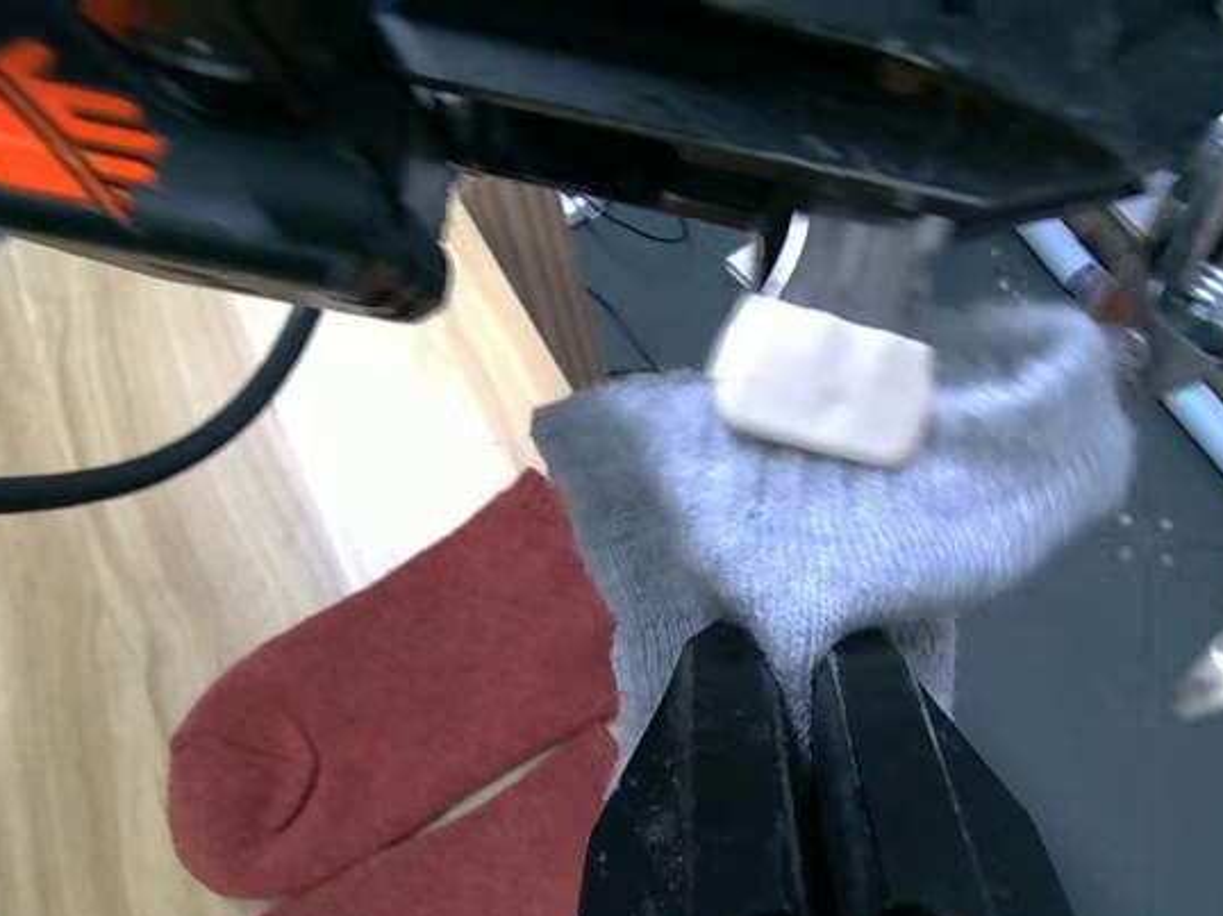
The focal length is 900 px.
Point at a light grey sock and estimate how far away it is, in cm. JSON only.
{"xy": [880, 512], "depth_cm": 9.2}
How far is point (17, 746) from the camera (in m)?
0.287
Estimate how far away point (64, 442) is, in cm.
34.2
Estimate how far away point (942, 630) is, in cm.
10.4
